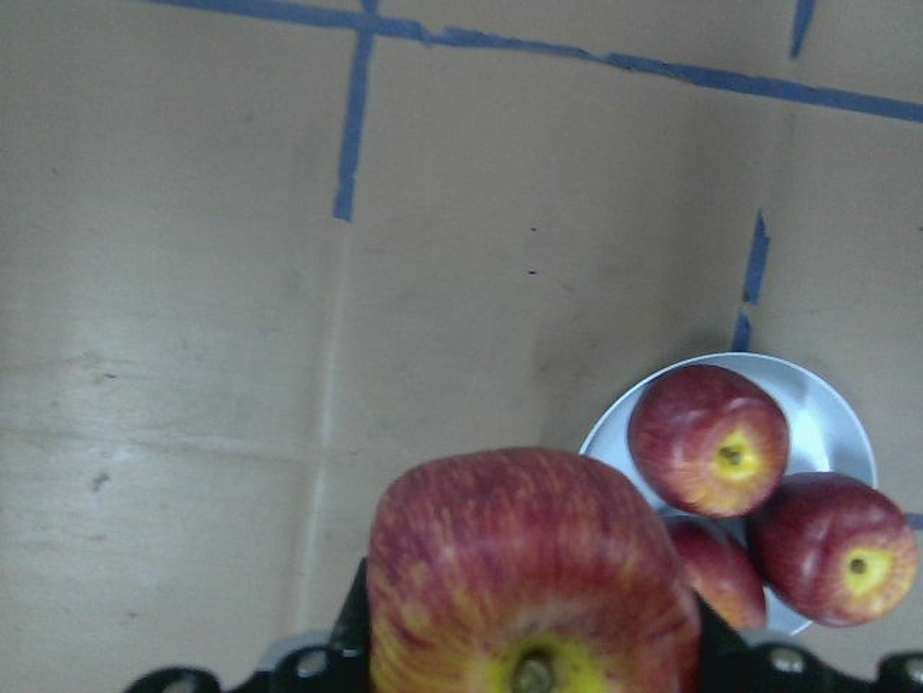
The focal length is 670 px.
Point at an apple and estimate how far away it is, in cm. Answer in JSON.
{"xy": [527, 571], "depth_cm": 12.4}
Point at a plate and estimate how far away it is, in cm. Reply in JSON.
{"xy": [825, 426], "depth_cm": 39.2}
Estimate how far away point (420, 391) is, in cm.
38.3
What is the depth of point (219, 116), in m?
0.355
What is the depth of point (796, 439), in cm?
39.7
